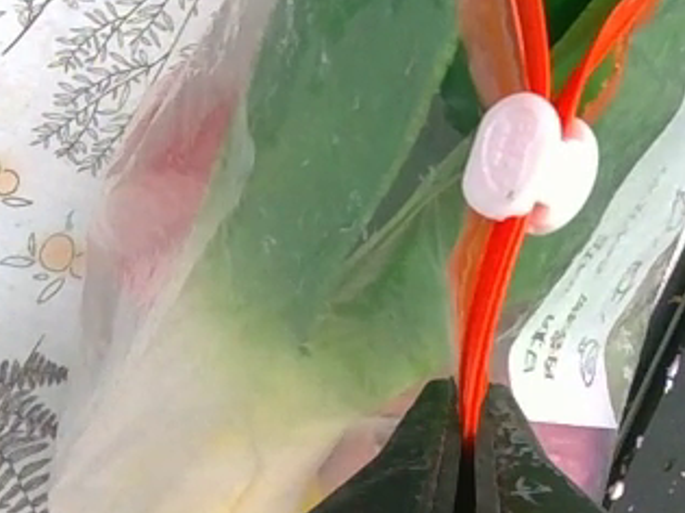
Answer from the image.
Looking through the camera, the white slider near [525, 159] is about 4.5 inches away.
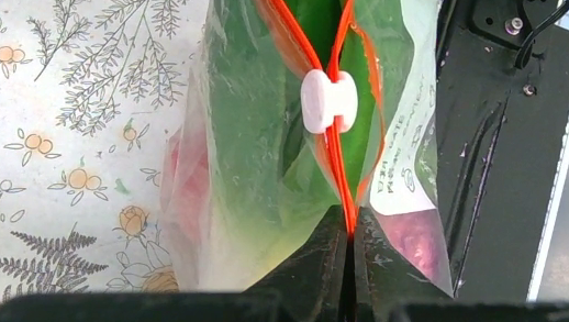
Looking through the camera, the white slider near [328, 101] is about 4.4 inches away.
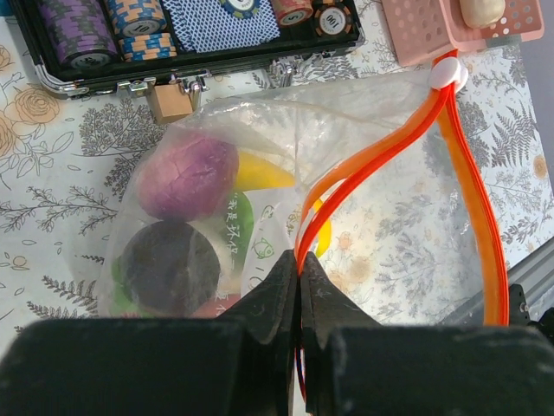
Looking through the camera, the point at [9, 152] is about 11.0 inches away.
